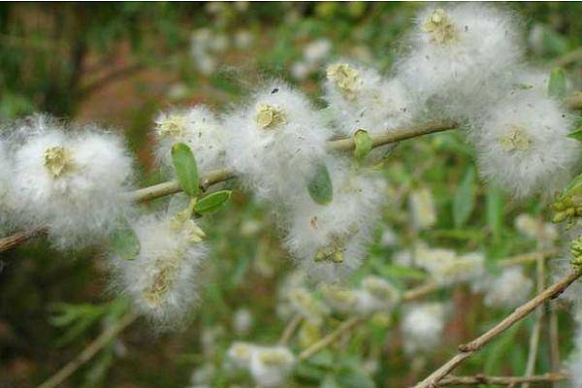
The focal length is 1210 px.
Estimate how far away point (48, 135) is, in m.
0.26
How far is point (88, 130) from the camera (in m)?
0.27
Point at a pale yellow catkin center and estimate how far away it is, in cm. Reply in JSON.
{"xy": [439, 27], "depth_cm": 27.6}
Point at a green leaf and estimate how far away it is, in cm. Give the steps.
Pixel: (465, 198)
Opposite edges: (458, 227), (471, 166)
Size in the image = √((471 − 458)² + (227 − 166)²) = 62 px
Real size ≈ 2.0 cm
Distance from the camera = focal length × real size / size in the image = 1210 × 2.0 / 62 = 39.0 cm
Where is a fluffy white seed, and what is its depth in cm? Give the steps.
Pixel: (70, 180)
Opposite edges: (16, 129), (116, 225)
Size in the image = √((116 − 16)² + (225 − 129)²) = 139 px
Real size ≈ 3.0 cm
Distance from the camera = focal length × real size / size in the image = 1210 × 3.0 / 139 = 26.1 cm
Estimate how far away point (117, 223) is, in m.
0.26
